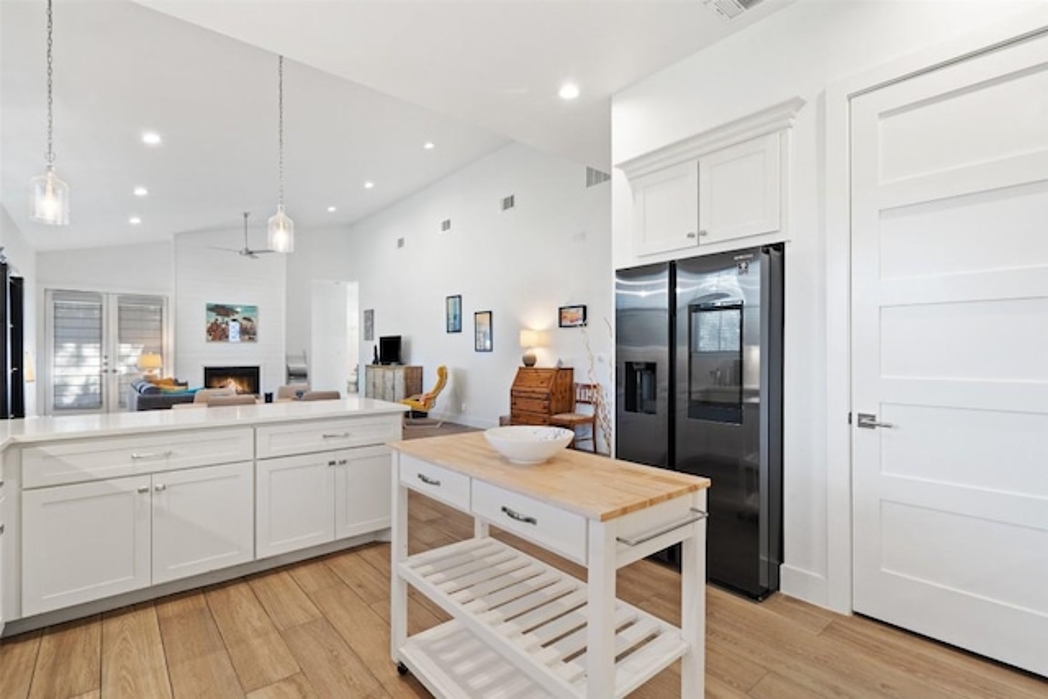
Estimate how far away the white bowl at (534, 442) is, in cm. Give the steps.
Edges: (485, 439), (572, 439)
Real size ~ 30.2 cm
Apparent size = 572 - 485 = 87 px
Focal length ~ 480 px
Distance = focal length * real size / apparent size = 480 * 30.2 / 87 = 166.6 cm
